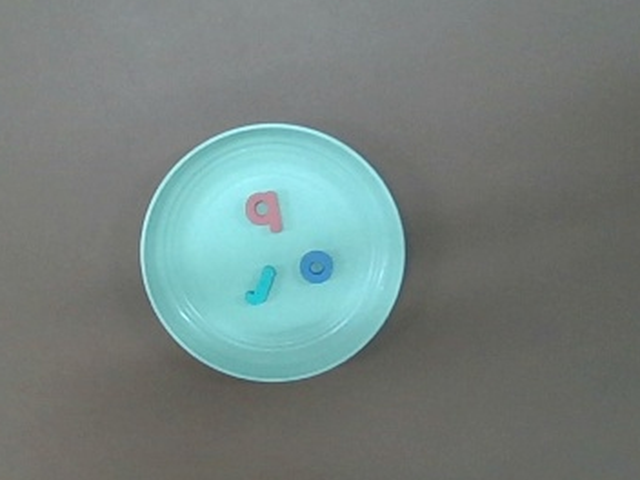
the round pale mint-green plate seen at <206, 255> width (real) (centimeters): 20
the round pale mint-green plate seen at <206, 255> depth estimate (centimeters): 55
